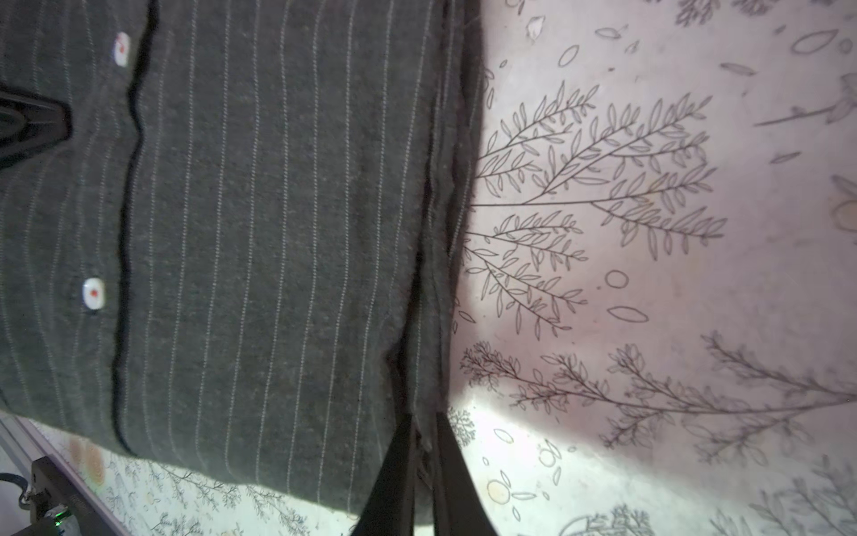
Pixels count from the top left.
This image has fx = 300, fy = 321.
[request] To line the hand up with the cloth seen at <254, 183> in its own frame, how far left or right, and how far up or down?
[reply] Left: 66 millimeters and up: 59 millimeters.
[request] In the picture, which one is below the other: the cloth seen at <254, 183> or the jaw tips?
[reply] The jaw tips.
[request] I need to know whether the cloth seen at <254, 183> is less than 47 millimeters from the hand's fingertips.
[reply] Nope.
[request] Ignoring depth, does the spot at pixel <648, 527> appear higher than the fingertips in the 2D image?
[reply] Nope.
